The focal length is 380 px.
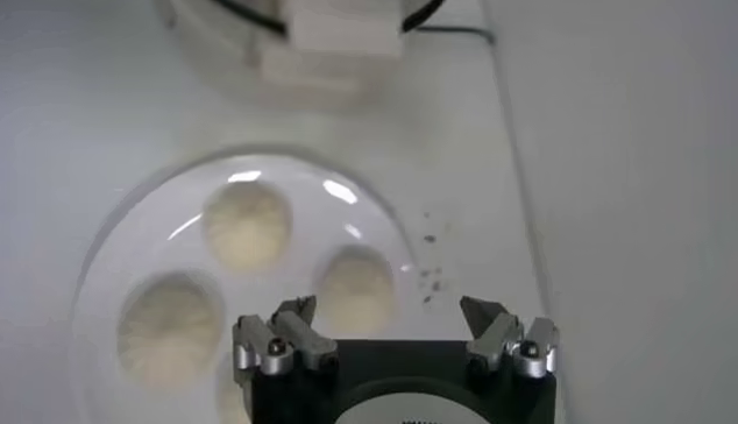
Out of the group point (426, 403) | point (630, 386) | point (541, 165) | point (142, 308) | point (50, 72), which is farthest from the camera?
point (541, 165)

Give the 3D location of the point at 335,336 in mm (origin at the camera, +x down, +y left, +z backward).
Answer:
(123, 33, -378)

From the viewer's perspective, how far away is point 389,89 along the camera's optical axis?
0.455 meters

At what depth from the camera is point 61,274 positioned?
0.330 m

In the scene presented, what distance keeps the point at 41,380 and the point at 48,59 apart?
28.7 cm

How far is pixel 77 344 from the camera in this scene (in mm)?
324

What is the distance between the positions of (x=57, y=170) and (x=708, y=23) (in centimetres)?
59.3

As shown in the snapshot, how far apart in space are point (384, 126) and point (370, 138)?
2.4 centimetres

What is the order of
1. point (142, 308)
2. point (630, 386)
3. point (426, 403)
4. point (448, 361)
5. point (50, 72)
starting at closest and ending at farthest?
1. point (426, 403)
2. point (448, 361)
3. point (142, 308)
4. point (50, 72)
5. point (630, 386)

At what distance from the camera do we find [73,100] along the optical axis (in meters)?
0.359

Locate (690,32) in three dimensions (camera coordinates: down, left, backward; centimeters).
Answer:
(-16.2, -29.0, -33.9)

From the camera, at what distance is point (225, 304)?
1.171ft

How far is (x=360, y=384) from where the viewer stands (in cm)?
13.3

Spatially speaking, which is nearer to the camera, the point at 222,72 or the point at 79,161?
the point at 79,161

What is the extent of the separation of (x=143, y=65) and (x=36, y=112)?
10.1 cm

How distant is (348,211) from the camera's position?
398mm

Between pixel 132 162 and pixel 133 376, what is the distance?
7.55 inches

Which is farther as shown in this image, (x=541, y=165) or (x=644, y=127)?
(x=541, y=165)

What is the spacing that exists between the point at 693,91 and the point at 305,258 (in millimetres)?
395

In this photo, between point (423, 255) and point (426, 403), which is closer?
point (426, 403)

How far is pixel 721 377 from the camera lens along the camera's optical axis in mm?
341

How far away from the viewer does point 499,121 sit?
492 millimetres

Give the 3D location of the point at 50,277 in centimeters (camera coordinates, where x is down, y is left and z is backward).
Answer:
(5.7, 27.4, -32.8)
